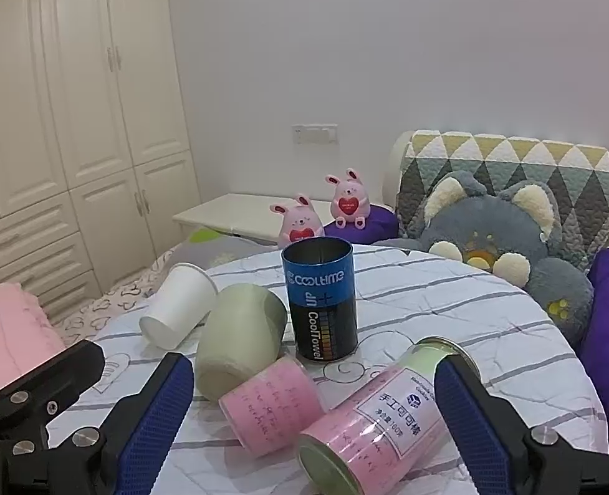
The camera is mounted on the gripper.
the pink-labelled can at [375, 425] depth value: 8 inches
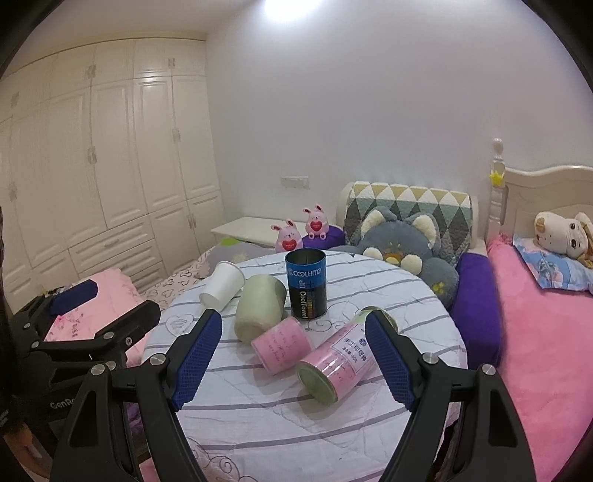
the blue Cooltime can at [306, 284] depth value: 14 inches
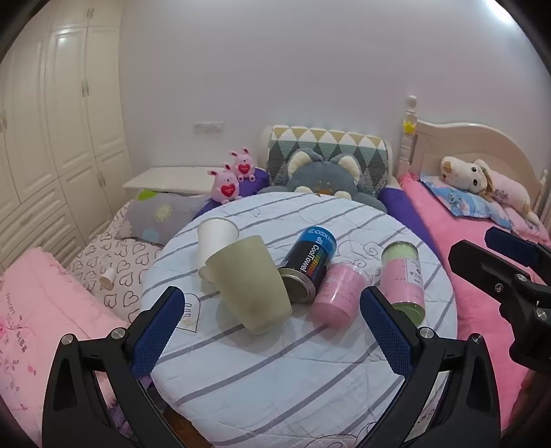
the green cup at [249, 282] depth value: 9 inches
